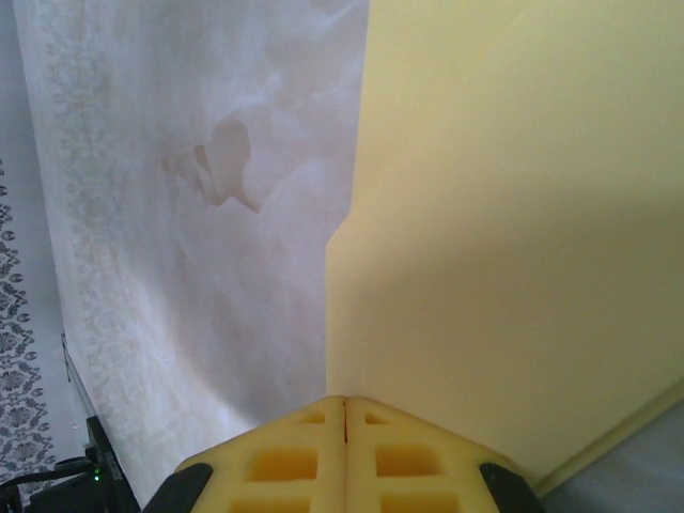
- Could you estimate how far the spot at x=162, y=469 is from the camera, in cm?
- 25.7 cm.
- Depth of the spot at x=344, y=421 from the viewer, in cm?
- 7.8 cm.
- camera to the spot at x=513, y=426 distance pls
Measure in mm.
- 66 mm.
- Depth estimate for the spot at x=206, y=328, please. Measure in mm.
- 162 mm.
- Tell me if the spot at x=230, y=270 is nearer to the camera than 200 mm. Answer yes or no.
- Yes.
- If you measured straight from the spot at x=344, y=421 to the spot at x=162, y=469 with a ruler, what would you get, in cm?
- 23.3 cm.
